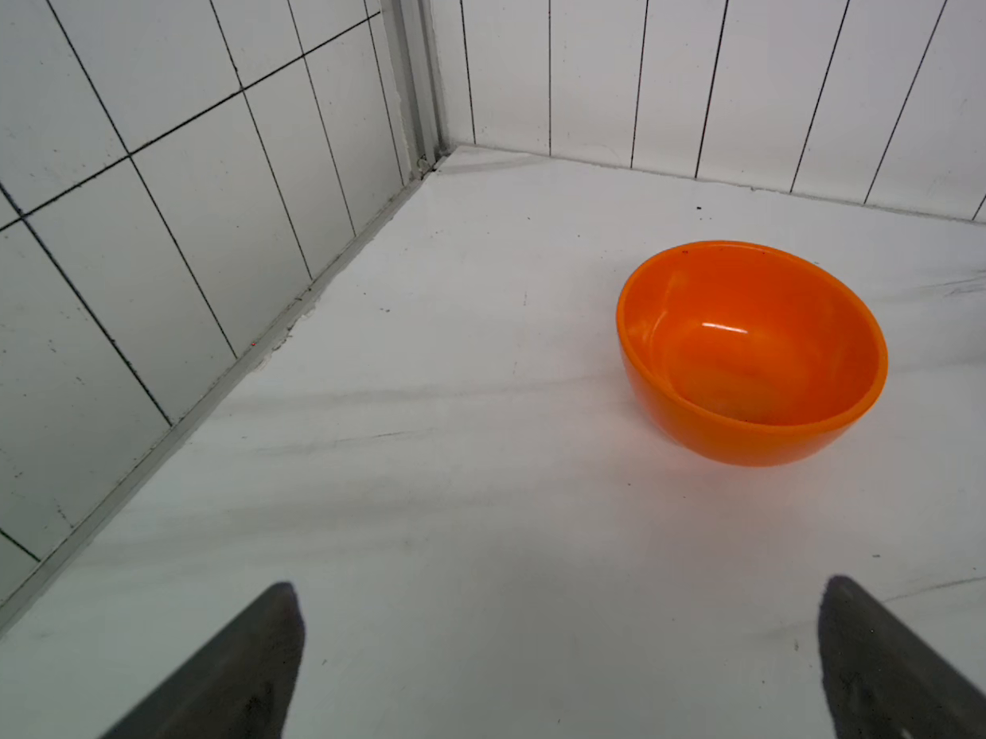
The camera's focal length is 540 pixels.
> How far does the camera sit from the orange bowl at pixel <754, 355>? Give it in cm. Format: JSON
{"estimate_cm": 27.7}
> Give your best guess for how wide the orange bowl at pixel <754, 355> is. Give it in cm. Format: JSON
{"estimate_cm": 11.1}
